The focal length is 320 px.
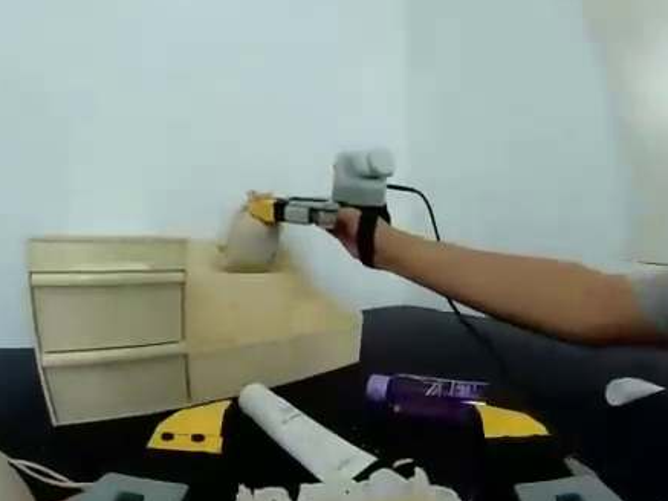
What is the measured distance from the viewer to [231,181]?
1.586 feet

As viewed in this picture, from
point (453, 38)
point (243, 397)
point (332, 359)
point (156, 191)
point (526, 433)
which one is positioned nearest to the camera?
point (526, 433)

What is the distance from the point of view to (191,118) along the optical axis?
16.75 inches

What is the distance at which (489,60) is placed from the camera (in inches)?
23.97

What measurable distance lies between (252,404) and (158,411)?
8.9 cm

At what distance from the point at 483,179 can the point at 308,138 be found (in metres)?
0.390

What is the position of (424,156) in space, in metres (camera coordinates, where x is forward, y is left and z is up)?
(0.761, -0.223, 0.236)

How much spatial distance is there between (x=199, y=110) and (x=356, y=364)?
0.429 meters

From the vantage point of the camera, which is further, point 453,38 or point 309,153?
point 453,38

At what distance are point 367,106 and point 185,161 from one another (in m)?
0.433

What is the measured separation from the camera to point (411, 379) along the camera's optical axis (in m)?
0.266

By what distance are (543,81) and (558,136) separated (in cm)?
13.5

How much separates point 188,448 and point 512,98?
78.1cm

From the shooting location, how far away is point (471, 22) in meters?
0.626

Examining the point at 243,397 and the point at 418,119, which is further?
the point at 418,119

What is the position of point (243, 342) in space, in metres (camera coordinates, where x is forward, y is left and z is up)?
(0.277, 0.082, -0.083)

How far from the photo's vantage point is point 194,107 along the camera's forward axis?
426mm

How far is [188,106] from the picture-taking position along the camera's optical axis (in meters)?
0.419

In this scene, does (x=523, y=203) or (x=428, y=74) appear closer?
(x=523, y=203)

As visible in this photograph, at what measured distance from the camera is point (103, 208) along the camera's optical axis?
0.350 metres

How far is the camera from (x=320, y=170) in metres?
0.603

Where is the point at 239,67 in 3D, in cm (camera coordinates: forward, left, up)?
(46.7, 16.1, 30.9)

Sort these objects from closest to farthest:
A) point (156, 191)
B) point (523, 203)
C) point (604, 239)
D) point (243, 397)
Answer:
point (243, 397) < point (156, 191) < point (604, 239) < point (523, 203)
